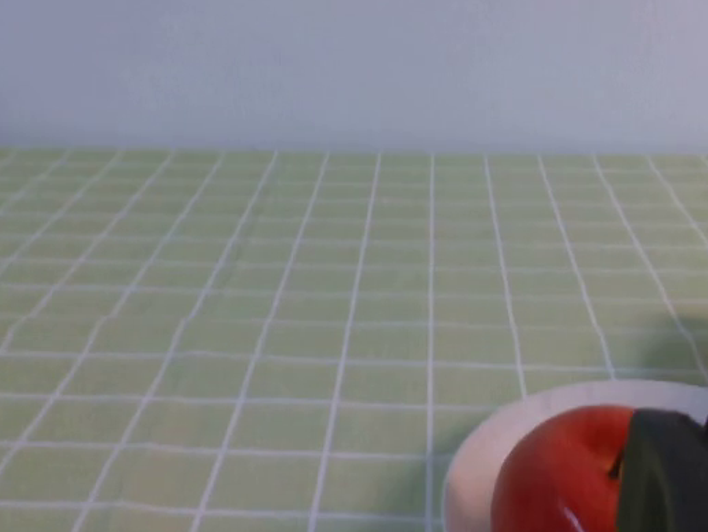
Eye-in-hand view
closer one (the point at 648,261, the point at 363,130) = The point at 648,261
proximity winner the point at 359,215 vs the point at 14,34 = The point at 359,215
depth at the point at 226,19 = 72.7 centimeters
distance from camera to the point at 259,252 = 58.5 centimeters
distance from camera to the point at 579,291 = 52.3 centimeters
